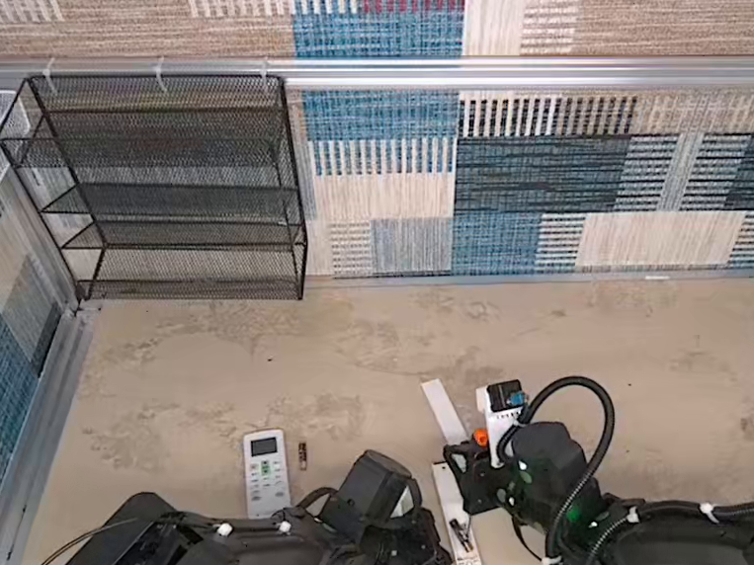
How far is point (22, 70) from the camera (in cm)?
93.4
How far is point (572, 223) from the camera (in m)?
1.22
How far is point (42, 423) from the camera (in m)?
1.10
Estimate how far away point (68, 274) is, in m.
1.24
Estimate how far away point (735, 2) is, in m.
0.94
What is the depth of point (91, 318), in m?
1.22
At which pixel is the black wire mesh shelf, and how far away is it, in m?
(150, 187), 1.129 m
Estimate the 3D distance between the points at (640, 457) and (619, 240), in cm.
39.7
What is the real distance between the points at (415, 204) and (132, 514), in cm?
77.1
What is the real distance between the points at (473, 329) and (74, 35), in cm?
68.3
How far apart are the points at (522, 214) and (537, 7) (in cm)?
33.8
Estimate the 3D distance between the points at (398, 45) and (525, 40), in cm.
16.4
